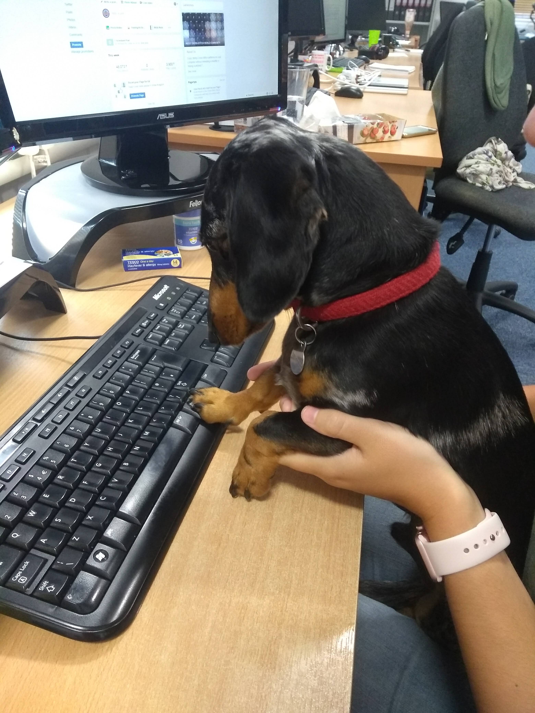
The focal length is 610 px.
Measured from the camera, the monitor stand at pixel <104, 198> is 0.952 metres away.
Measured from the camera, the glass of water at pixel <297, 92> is 1.468 metres away.
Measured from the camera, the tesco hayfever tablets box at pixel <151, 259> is 0.930 metres away.
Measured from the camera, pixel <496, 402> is 0.730 metres away.
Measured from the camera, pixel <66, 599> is 0.515 metres away.
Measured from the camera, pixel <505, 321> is 2.005 metres away.
